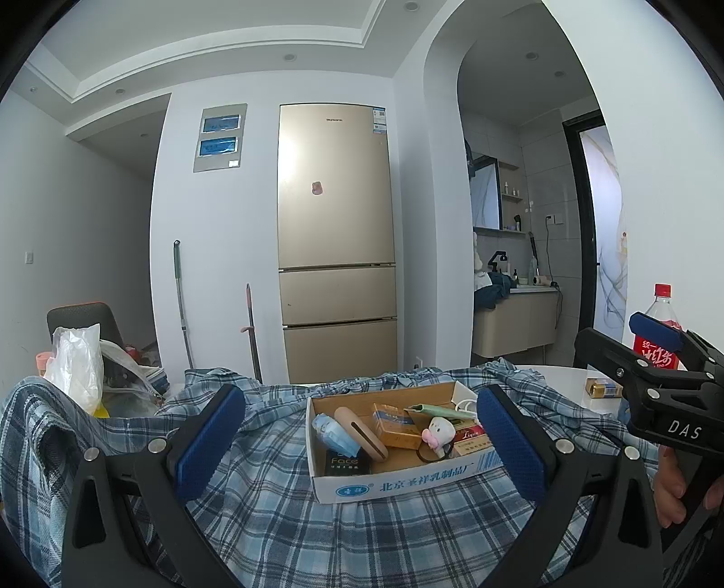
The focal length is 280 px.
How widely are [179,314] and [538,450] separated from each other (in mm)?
1887

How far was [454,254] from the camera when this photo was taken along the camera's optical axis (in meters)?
1.415

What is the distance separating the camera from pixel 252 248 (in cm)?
157.1

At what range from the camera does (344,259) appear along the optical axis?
1209mm

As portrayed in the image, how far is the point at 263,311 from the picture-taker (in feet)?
5.347

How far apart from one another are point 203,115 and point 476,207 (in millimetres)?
2181

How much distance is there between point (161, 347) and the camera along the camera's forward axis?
4.895 feet

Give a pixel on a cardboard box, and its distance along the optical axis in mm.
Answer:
(398, 479), 227 mm

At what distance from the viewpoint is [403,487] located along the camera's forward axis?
231 millimetres

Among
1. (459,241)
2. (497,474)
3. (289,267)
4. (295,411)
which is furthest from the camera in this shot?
(459,241)

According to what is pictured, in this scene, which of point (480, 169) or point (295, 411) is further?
point (480, 169)

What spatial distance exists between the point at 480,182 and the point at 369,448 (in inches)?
89.10

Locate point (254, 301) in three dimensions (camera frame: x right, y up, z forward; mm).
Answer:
(-659, 22, 1608)

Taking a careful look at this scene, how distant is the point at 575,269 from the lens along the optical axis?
1.630 meters

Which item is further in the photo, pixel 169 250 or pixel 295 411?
pixel 169 250

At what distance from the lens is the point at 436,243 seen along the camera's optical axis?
1390 millimetres

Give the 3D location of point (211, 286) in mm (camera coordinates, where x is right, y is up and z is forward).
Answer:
(-931, 112, 1539)

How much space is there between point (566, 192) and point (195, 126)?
275.8cm
